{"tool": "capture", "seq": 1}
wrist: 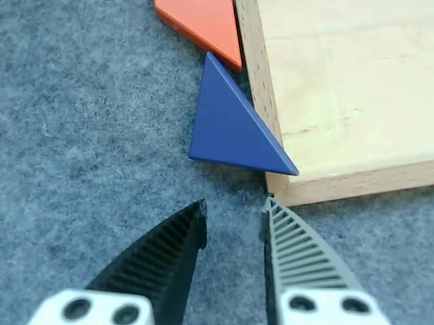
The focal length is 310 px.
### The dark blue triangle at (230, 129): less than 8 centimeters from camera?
No

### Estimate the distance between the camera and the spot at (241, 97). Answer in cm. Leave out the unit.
12.2

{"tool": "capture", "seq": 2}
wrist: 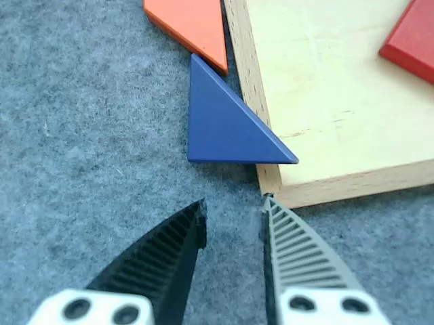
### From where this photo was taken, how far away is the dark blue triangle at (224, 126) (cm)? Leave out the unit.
12.3

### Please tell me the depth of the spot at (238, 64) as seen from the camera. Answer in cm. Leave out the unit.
13.2

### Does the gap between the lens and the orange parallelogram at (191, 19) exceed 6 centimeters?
Yes

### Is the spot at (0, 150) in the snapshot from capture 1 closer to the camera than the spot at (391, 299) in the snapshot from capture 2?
No

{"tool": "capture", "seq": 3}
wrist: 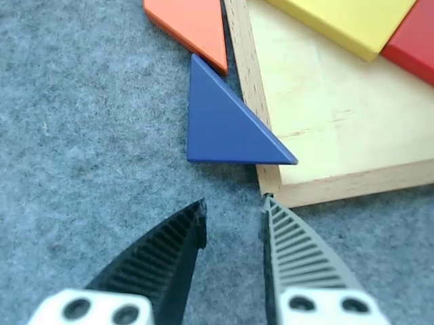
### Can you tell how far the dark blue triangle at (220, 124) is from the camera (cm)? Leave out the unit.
12.4

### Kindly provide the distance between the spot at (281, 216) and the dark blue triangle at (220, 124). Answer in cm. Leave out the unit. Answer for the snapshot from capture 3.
4.3

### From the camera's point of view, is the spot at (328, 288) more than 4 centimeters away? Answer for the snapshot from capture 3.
Yes

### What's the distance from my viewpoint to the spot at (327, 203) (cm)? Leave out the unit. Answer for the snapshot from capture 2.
13.1

